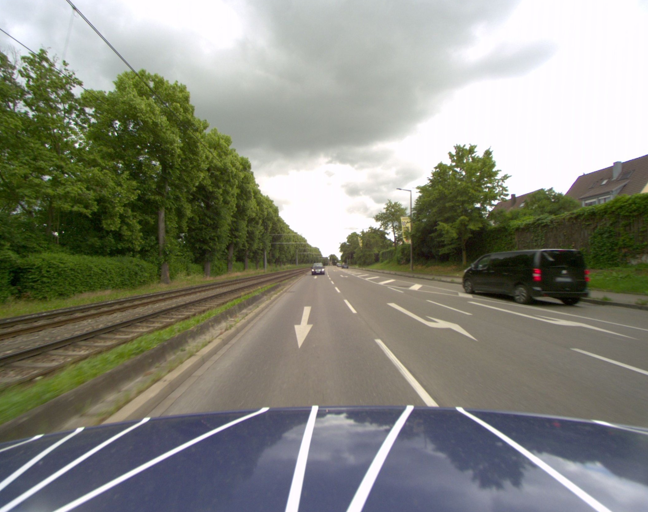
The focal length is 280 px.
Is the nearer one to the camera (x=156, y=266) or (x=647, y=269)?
(x=647, y=269)

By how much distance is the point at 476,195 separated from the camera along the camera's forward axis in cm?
2432

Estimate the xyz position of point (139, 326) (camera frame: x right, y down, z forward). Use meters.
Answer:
(-5.73, 2.18, 8.44)

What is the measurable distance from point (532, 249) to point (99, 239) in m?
30.0

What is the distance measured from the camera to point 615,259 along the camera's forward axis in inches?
318

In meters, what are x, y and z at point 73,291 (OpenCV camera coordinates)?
(-12.24, 1.75, 13.23)

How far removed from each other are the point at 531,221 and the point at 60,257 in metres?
29.7

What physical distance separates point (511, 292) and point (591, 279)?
98.6 inches

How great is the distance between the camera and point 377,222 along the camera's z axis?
54.7m

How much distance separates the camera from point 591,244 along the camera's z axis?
51.8ft

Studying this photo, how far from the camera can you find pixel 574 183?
4408cm

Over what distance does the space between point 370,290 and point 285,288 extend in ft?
16.9

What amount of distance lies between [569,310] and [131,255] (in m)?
22.9

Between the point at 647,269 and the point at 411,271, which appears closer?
the point at 647,269

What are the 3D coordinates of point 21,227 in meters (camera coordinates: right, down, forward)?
(-13.96, -1.31, 12.56)

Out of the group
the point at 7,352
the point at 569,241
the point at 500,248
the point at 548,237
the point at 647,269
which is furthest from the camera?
the point at 500,248

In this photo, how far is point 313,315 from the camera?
8.96 metres

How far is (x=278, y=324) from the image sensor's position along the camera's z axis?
7.76 m

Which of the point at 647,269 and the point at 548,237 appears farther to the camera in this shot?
the point at 548,237

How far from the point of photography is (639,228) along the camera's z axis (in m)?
13.7

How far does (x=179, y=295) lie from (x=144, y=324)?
8.77m

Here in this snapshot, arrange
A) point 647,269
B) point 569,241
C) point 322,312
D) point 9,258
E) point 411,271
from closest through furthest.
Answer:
1. point 322,312
2. point 9,258
3. point 647,269
4. point 569,241
5. point 411,271

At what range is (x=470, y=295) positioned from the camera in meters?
13.5
